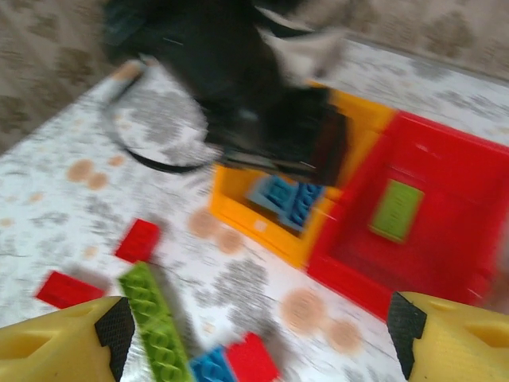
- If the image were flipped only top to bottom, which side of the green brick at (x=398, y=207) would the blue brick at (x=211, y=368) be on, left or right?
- Left.
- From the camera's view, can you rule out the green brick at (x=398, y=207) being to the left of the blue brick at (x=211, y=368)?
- Yes.
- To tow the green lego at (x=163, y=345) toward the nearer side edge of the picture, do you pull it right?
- No.
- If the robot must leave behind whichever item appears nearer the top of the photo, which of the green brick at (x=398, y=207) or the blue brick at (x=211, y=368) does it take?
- The blue brick.
